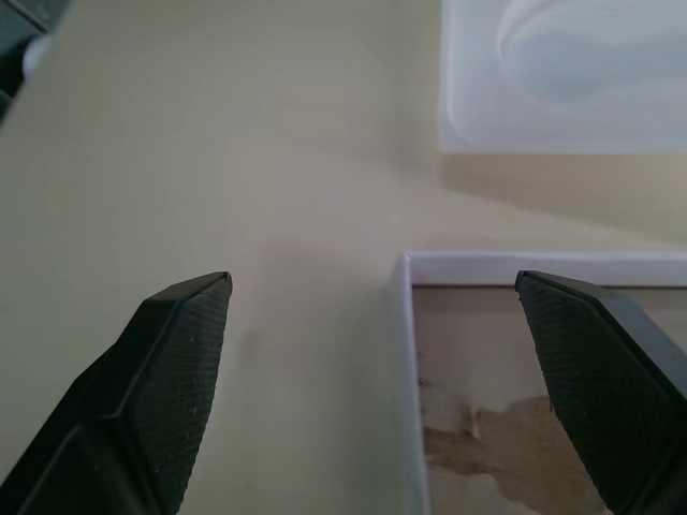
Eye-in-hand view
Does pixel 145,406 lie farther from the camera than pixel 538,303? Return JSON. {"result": false}
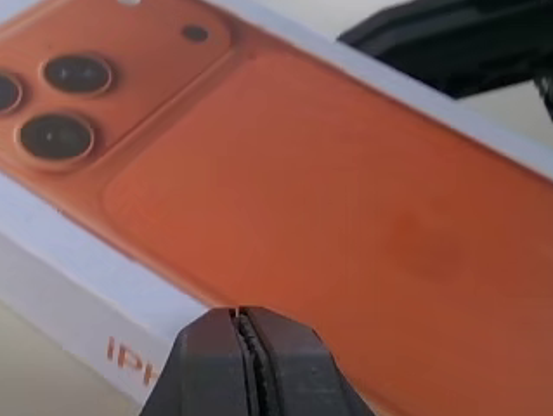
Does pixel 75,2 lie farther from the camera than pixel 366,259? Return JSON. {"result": true}
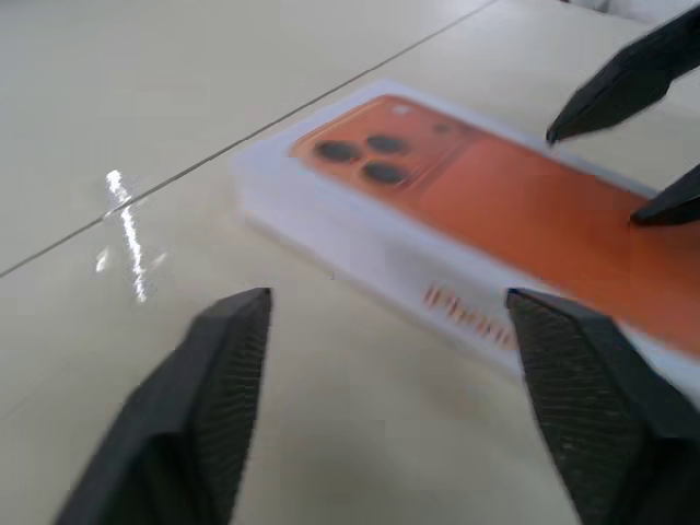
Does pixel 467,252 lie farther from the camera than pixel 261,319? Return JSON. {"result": true}
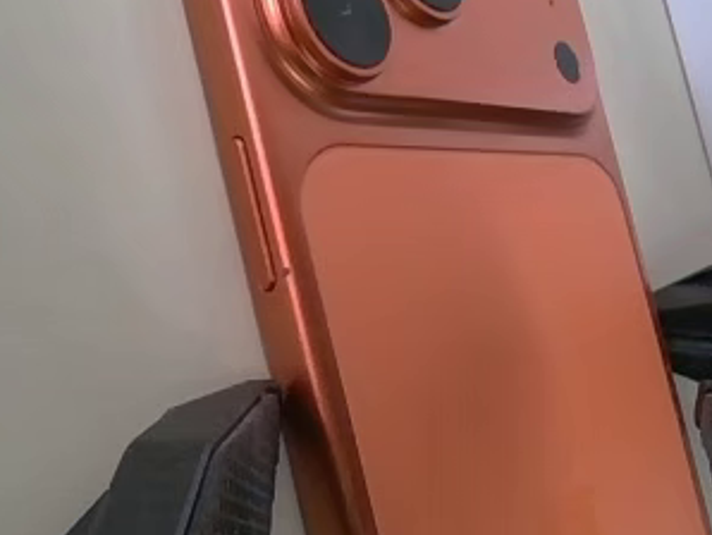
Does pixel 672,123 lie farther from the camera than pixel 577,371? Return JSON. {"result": true}
